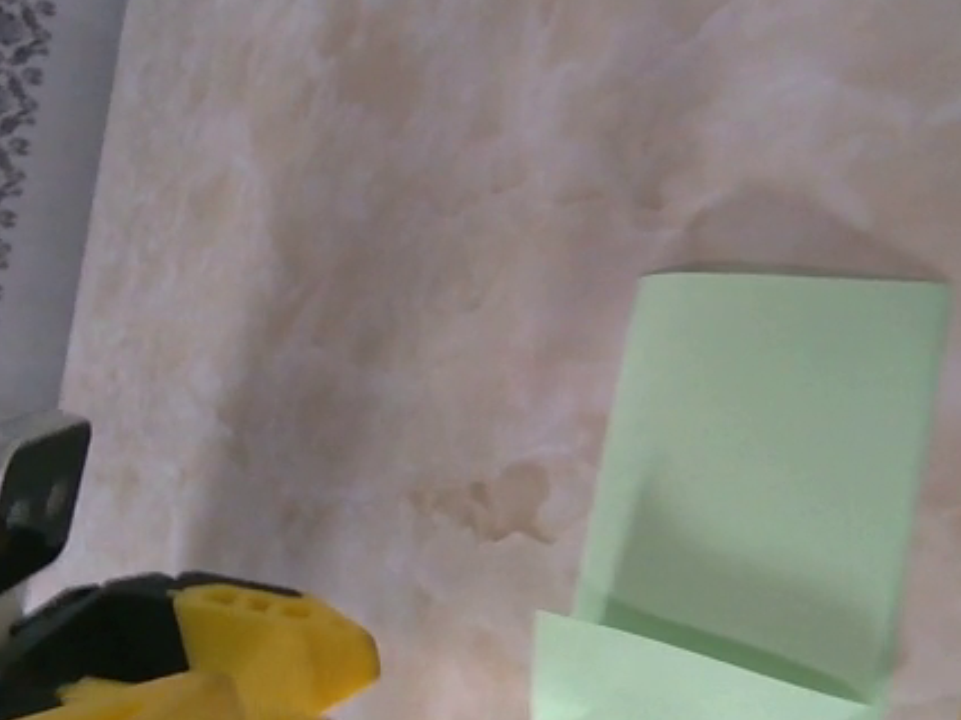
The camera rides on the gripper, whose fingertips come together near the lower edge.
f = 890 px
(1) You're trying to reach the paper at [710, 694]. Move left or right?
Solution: Right.
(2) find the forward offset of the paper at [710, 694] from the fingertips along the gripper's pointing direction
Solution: Approximately 10.6 centimetres.
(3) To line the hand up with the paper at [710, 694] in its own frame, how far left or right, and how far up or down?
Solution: 3.0 centimetres right, 10.4 centimetres down.
